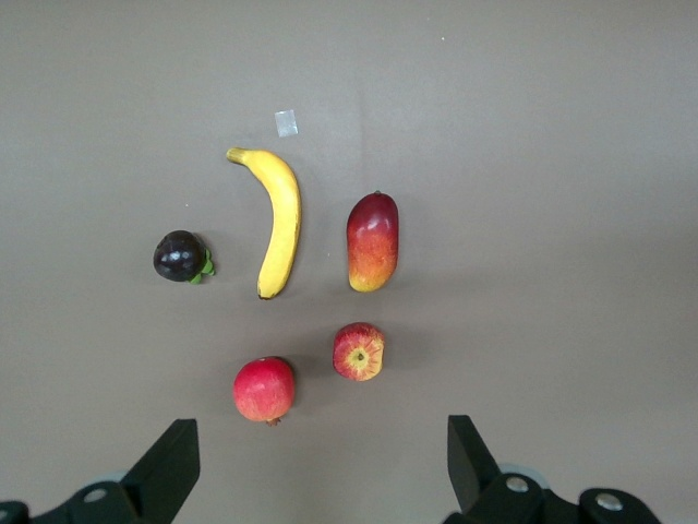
**up/down in my cam frame to face the banana**
up

**what's the in-plane offset to the small pale scrap from the tool tip's line
Roughly is fine.**
left 3 inches, up 8 inches

**How far left or right should I steer the arm to line up with the banana? Roughly is fine.**
left 3 inches

**remaining TCP advance to the banana? Roughly is fine.**
about 14 inches

**How far should the end effector advance along its axis to be level with the small pale scrap? Roughly is fine.**
about 15 inches

